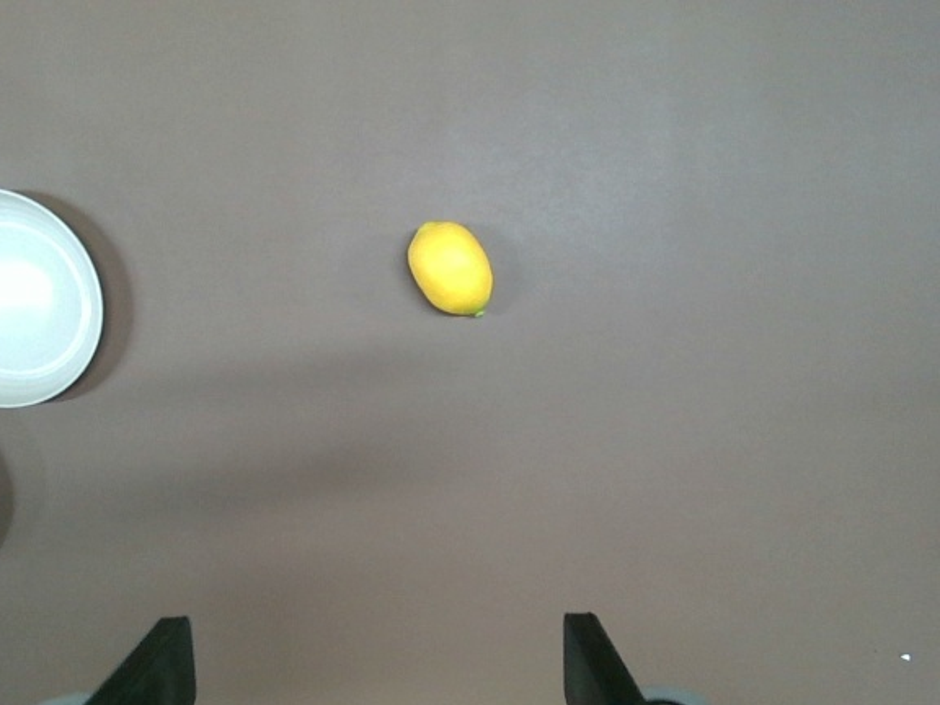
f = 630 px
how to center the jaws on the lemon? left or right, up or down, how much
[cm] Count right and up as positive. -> 3.5, 12.7
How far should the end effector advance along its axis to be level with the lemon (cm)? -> 36.8
